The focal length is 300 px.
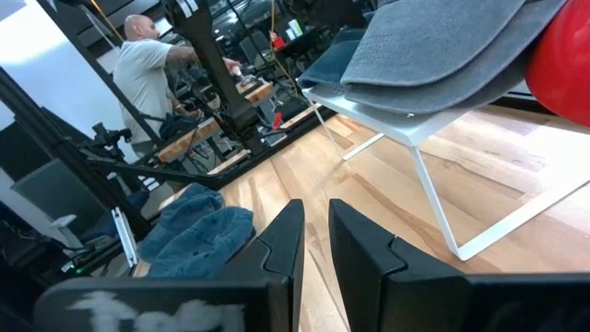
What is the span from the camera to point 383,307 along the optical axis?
62 millimetres

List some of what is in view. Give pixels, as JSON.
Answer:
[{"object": "person", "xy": [147, 64]}]

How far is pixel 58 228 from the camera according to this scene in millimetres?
2342

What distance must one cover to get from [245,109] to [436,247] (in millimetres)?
528

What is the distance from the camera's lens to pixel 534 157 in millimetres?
347

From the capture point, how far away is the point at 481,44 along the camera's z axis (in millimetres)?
189

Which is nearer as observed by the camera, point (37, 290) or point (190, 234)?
point (190, 234)

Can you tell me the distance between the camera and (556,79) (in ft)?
0.597

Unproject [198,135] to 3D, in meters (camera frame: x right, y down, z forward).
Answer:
(-0.584, -0.182, 1.845)

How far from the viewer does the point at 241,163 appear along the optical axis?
816 mm

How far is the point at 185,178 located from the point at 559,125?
0.739 meters

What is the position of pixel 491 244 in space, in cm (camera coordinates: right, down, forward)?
(19.1, 7.7, 28.7)

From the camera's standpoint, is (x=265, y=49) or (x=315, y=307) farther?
(x=265, y=49)

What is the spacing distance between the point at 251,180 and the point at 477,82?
583mm

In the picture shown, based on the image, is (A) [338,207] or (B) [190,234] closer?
(A) [338,207]

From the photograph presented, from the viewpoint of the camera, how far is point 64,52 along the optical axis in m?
2.801

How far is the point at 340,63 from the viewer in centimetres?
34.5

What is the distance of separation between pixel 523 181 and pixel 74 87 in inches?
142.38
